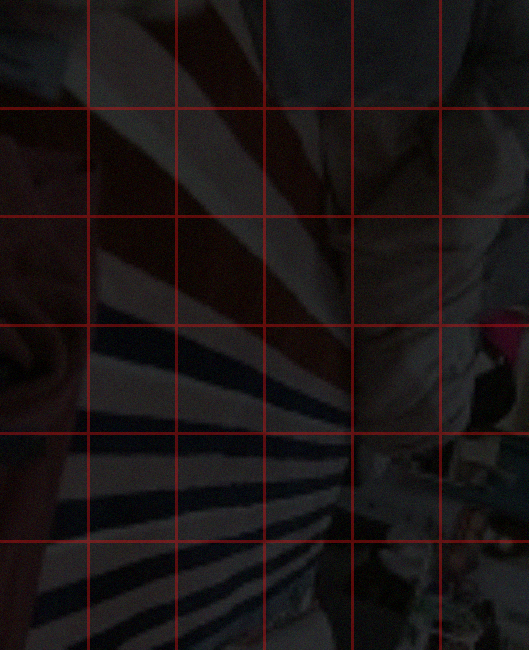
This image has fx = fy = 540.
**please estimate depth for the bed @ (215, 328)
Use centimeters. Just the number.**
49.9

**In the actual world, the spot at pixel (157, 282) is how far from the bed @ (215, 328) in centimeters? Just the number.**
11.5

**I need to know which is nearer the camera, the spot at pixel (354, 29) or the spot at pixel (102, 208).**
spot at pixel (102, 208)

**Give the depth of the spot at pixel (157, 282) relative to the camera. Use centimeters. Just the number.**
39.6

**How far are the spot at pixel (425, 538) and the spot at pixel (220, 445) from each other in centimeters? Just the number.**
187.5

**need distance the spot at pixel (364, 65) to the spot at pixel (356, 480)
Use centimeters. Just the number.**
165.0

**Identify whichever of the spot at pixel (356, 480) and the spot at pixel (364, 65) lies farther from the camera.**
spot at pixel (356, 480)

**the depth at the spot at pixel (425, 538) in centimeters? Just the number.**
210.0

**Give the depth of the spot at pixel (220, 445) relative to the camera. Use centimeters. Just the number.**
56.4

